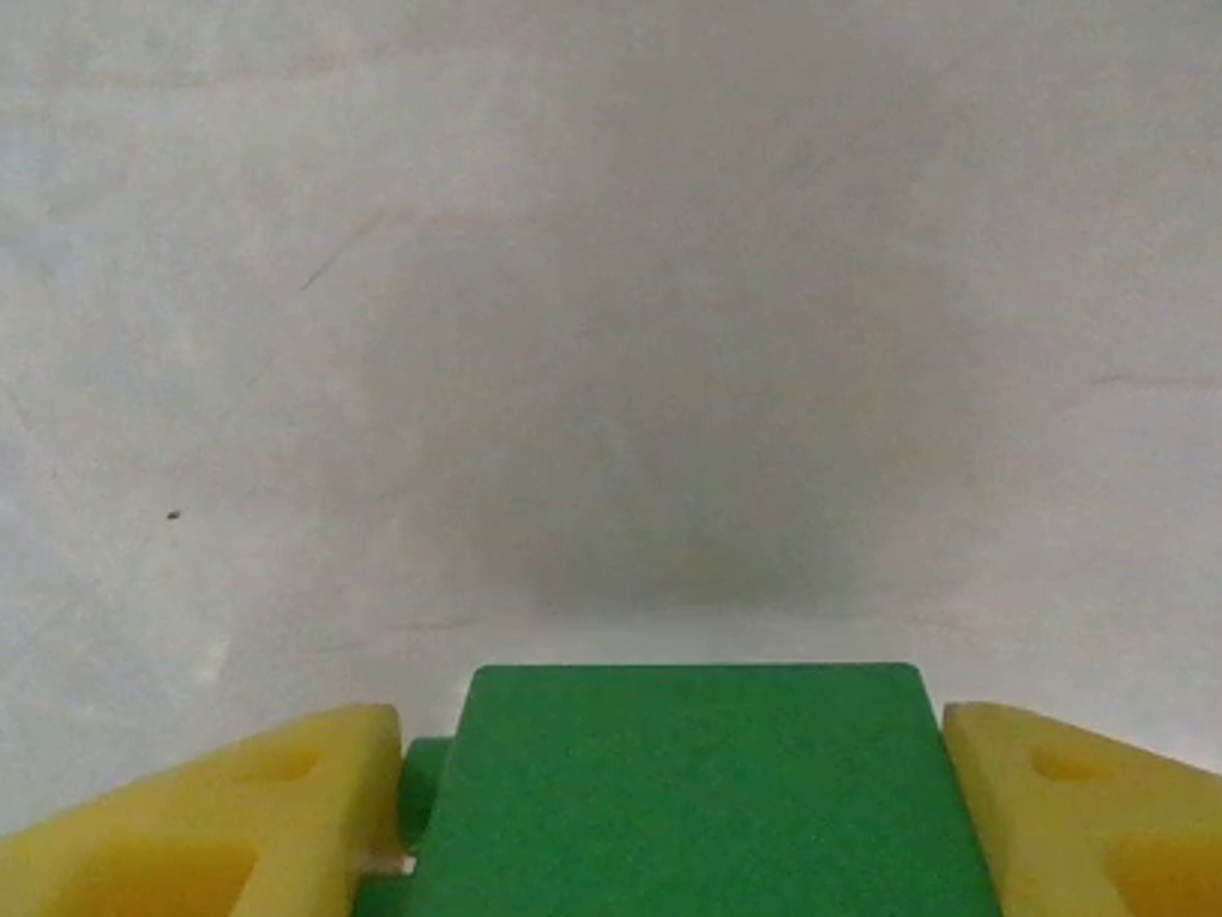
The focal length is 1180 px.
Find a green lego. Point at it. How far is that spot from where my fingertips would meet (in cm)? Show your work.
Where the fingertips would meet: pixel (672, 775), depth: about 9.3 cm
Green lego: pixel (711, 852), depth: about 7.8 cm
Ahead = object depth - fingertip depth = 7.8 - 9.3 = -1.5 cm
Right of the fingertips: about 0.2 cm
Down from the fingertips: about -0.1 cm
Total distance = sqrt(ahead^2 + right^2 + down^2) = sqrt((-1.5)^2 + 0.2^2 + (-0.1)^2) = 1.5 cm
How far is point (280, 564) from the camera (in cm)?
11.7
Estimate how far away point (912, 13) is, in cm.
10.2
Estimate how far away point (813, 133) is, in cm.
10.5
